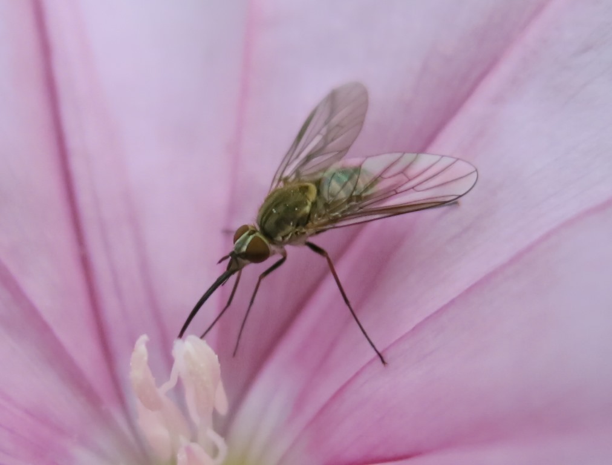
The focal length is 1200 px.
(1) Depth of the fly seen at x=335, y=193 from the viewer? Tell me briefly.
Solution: Close to 1.6 in.
